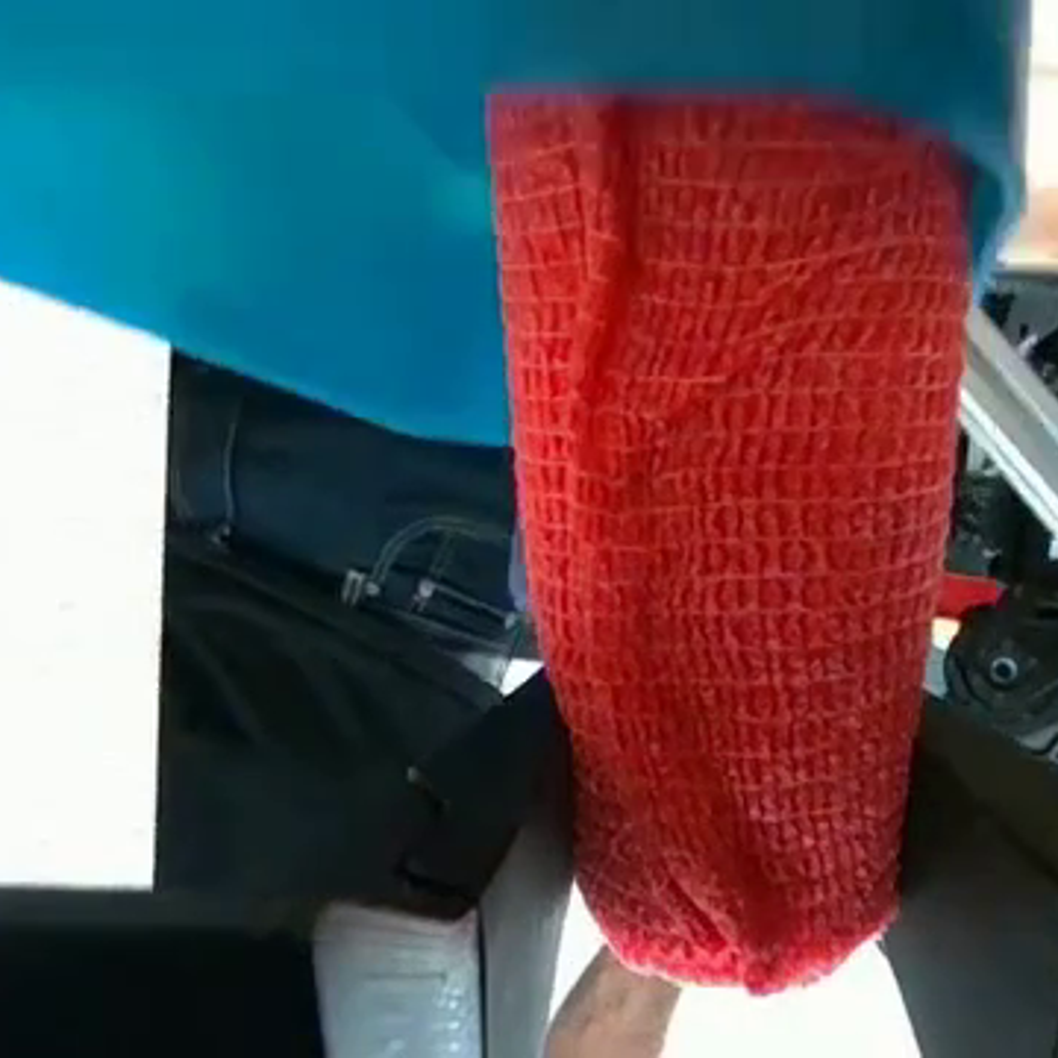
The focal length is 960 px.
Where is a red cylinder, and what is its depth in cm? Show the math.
Location: (736, 530)
Edge pixels: (728, 98), (728, 985)
Apparent span = 985 - 98 = 887 px
Real span: about 7.5 cm
Depth = focal length * real span / apparent span = 960 * 7.5 / 887 = 8.1 cm
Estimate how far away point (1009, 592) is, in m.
0.475
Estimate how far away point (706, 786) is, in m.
0.084
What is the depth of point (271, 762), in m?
0.594
